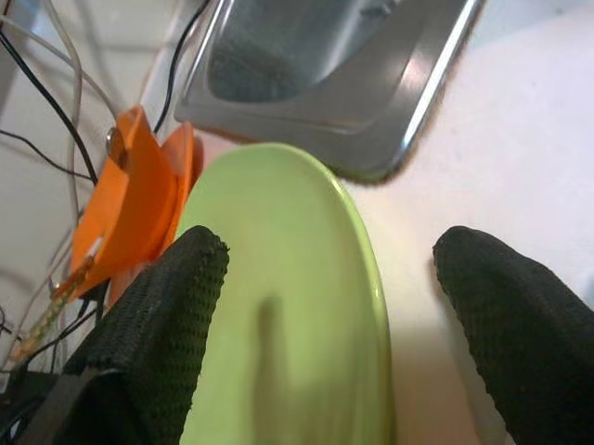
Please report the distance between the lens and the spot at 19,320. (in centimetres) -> 51.9 cm
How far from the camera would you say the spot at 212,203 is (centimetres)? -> 24.3 cm
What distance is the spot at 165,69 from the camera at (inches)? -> 20.2 in
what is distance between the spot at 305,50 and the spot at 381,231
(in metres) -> 0.421 m
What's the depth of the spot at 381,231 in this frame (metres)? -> 0.137 m
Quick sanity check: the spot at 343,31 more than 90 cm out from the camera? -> no
